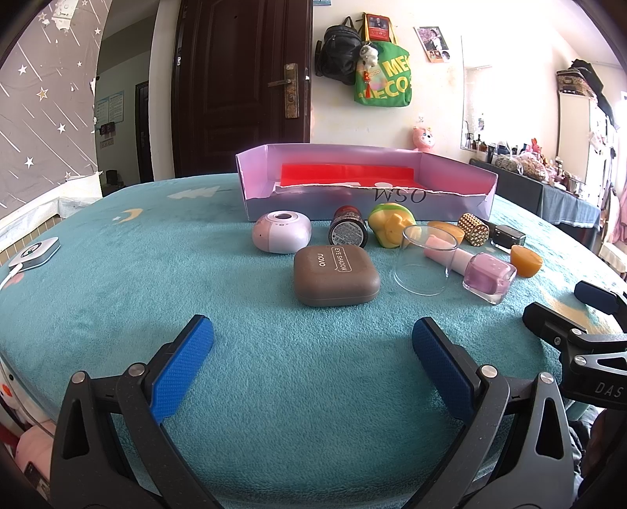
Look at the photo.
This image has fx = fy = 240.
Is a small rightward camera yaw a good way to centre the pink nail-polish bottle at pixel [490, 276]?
yes
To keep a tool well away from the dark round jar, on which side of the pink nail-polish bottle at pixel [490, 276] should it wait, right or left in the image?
right
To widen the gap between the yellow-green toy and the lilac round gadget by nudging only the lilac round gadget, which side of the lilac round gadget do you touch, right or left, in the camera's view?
right
